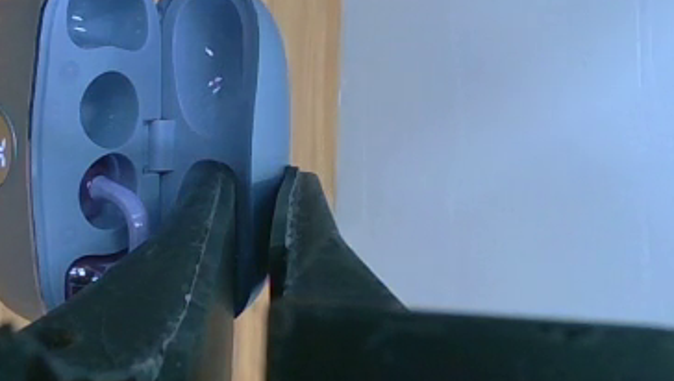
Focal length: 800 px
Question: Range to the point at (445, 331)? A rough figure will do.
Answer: 3 centimeters.

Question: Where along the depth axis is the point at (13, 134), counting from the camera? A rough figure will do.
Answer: 13 centimeters.

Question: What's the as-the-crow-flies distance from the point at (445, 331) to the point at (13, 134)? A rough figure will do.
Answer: 11 centimeters.

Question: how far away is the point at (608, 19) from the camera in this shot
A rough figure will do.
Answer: 54 centimeters.

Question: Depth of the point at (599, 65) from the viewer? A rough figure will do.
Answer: 55 centimeters.

